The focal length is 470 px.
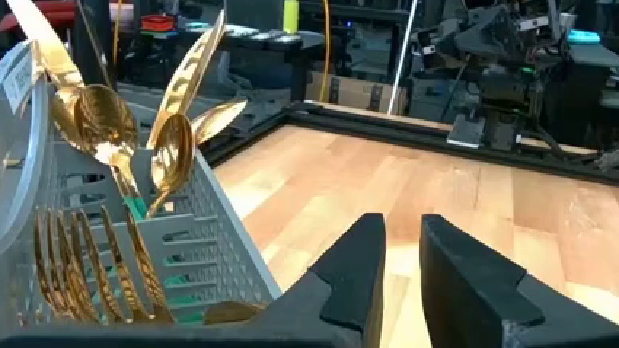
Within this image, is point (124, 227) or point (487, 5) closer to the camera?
point (124, 227)

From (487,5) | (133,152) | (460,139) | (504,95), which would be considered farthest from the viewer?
(460,139)

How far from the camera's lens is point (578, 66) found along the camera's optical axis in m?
0.953

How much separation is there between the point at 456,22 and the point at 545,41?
11.1cm

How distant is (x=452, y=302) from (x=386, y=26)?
3.677 meters

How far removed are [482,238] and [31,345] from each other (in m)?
0.519

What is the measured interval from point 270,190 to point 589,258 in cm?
36.8

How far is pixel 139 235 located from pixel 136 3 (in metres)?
2.377

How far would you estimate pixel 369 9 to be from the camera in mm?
3497

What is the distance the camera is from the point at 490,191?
62.5 cm

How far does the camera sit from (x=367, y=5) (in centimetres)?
348.8

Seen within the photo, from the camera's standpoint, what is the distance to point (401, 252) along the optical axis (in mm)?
473

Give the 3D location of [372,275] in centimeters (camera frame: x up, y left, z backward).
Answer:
(-1.6, -1.0, -7.4)

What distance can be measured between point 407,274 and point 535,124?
1.515 ft

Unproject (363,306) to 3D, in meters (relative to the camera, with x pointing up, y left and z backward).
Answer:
(-0.018, -0.008, -0.065)

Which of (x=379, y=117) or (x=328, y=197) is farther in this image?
(x=379, y=117)

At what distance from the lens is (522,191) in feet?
2.074

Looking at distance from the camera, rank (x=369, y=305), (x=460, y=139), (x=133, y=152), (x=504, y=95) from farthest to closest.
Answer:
(x=460, y=139) → (x=504, y=95) → (x=133, y=152) → (x=369, y=305)

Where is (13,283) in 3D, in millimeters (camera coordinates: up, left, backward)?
(-32, 86, -145)

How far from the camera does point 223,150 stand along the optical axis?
667mm

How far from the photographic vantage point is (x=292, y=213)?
53.6 cm

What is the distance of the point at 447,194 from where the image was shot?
60.7cm

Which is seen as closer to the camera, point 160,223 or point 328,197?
point 160,223
